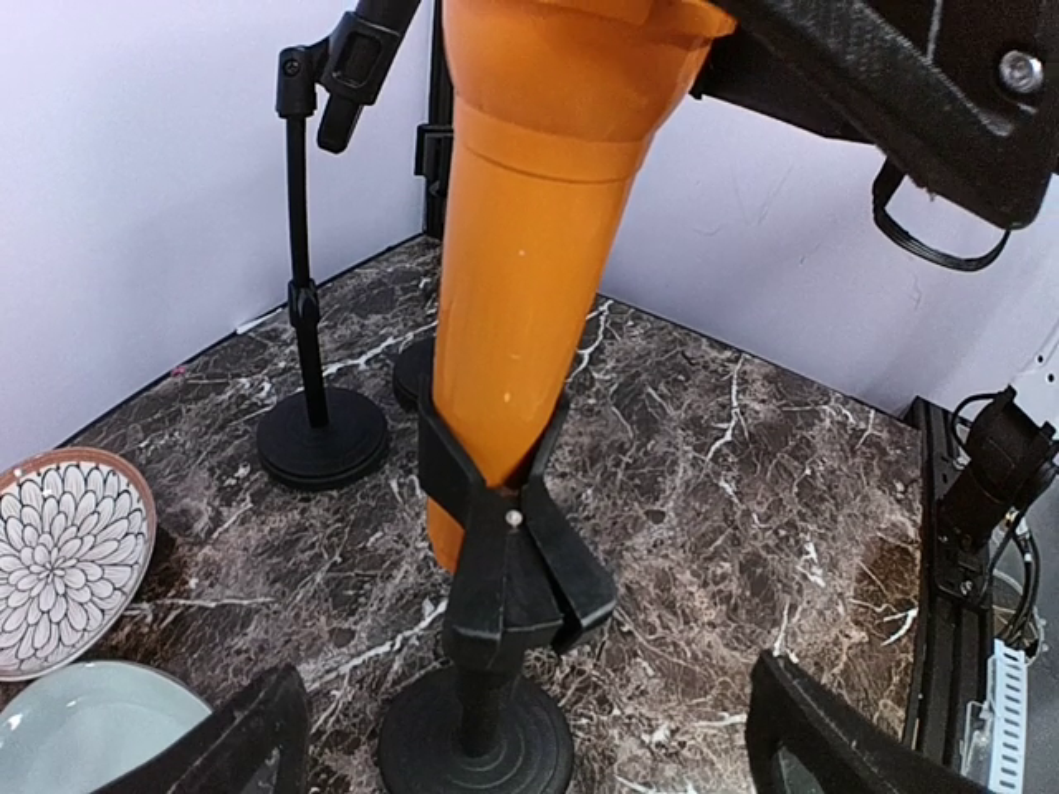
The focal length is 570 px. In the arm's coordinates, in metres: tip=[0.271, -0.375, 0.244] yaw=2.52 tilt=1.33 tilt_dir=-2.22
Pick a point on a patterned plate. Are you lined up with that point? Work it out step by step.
Patterned plate: at (75, 505)
Spot straight below the gripper: below the picture
Error right in the picture ≈ -0.338 m
Error up in the picture ≈ 0.186 m
Picture right, in the arm's axes = (cos(yaw), sin(yaw)) = (cos(2.52), sin(2.52)) = (-0.813, 0.582)
Picture up, in the arm's axes = (-sin(yaw), cos(yaw)) = (-0.582, -0.813)
Move = error right * picture right + error up * picture up = -0.338 * (-0.813, 0.582) + 0.186 * (-0.582, -0.813) = (0.167, -0.348) m
Target = tip + move = (0.271, -0.375) + (0.167, -0.348) = (0.438, -0.723) m
Length of the move = sqrt(0.167^2 + (-0.348)^2) = 0.386 m
Lined up (within 0.02 m)? 0.386 >= 0.02, so no
